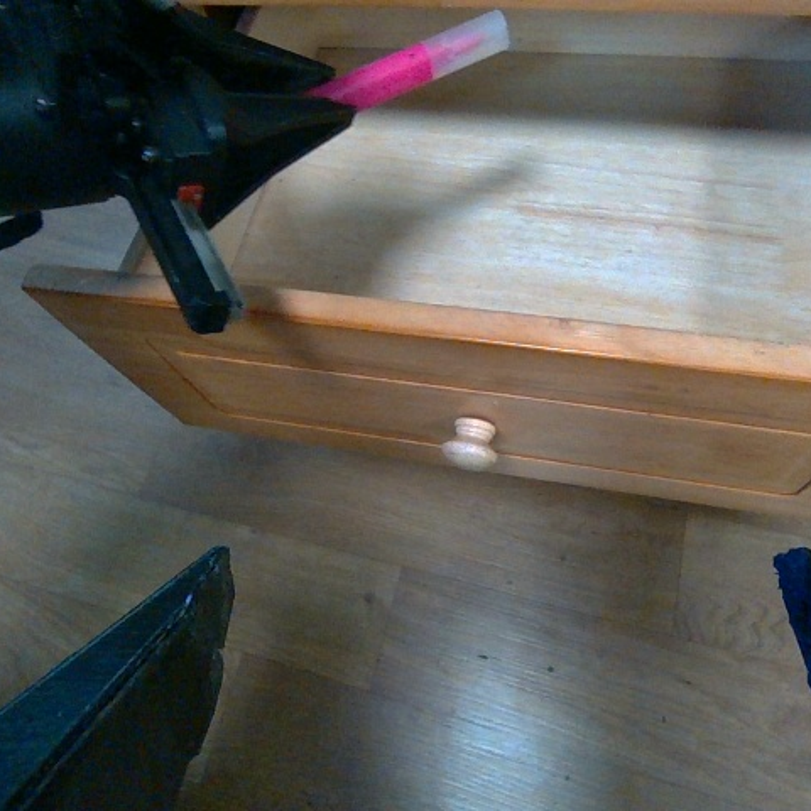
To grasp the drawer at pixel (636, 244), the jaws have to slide right.
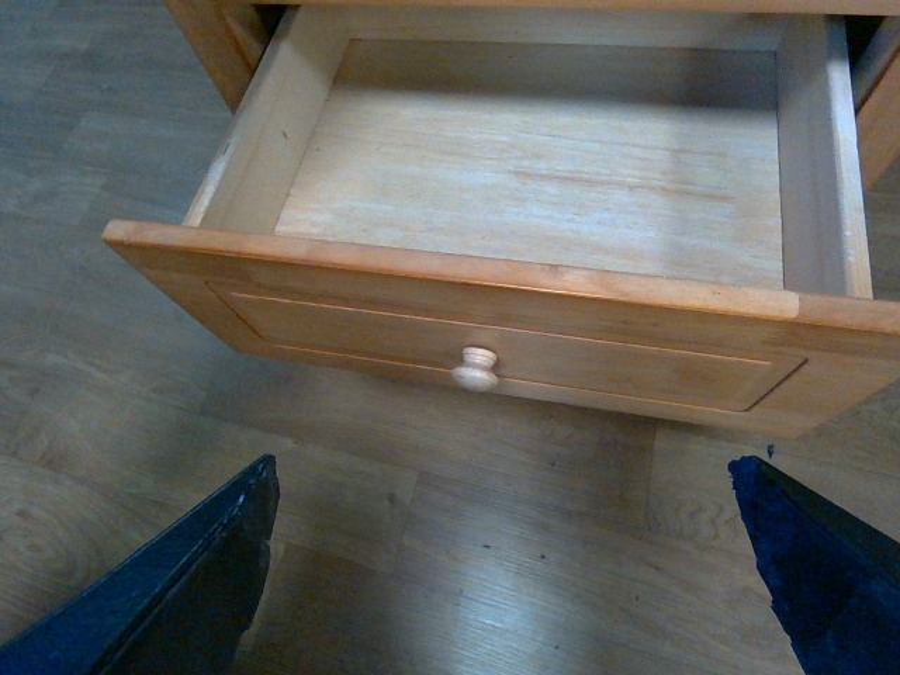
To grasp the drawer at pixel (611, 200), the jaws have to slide right.
